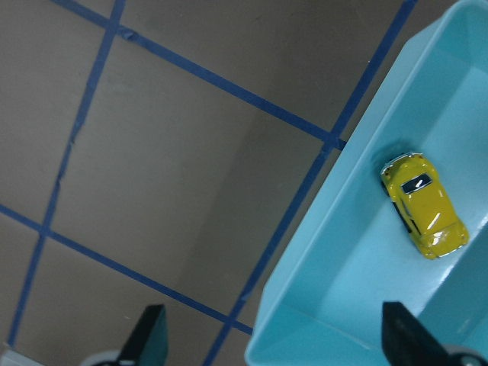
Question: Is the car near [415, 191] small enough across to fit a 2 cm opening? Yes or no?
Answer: No

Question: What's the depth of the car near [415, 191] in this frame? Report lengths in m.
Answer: 0.316

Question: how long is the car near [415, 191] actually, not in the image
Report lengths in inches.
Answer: 4.0

